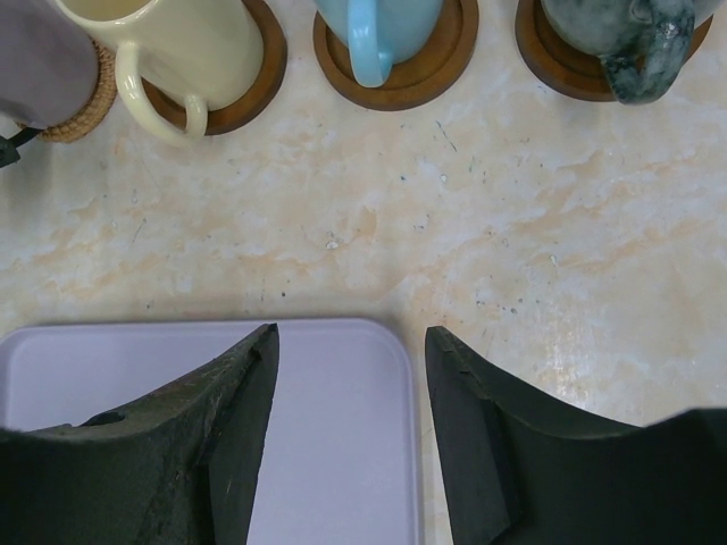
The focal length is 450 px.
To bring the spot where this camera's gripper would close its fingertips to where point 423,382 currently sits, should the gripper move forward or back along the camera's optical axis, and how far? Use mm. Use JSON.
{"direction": "forward", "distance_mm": 126}

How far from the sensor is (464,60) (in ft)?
0.916

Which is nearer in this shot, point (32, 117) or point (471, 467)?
point (471, 467)

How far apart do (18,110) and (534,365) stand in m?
0.375

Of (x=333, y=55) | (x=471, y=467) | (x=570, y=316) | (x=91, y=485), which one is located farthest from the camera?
(x=333, y=55)

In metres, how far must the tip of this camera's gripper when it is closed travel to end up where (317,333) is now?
0.142

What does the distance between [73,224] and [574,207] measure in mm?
351

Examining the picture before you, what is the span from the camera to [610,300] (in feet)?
0.854

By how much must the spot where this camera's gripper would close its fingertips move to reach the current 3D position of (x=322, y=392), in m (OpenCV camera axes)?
(-0.023, 0.054, 0.135)

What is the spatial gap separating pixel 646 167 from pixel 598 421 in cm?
24.8

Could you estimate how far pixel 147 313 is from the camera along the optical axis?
313 millimetres

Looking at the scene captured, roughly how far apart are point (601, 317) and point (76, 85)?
38.2 centimetres

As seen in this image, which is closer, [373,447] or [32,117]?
[373,447]

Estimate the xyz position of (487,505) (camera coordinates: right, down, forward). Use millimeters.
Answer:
(23, 43, 82)

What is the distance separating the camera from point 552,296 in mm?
266

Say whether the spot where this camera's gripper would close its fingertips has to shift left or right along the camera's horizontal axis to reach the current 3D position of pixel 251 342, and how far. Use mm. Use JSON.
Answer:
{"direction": "left", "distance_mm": 28}

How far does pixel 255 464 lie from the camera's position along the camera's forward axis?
4.64 inches

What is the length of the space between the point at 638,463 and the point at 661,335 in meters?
0.255

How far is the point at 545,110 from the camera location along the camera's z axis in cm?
27.7

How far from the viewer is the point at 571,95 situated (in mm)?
273

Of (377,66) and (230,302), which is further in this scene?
(230,302)

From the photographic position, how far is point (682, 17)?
0.187 m

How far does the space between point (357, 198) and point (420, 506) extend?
7.72 inches

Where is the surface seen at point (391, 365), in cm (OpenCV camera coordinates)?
(1.7, 5.5, 27.7)

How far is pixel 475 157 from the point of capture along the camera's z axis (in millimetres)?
282

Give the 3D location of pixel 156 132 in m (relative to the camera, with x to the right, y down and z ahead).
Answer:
(-0.117, -0.082, 0.250)

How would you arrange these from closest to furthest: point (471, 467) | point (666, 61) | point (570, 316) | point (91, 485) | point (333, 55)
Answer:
point (91, 485)
point (471, 467)
point (666, 61)
point (570, 316)
point (333, 55)
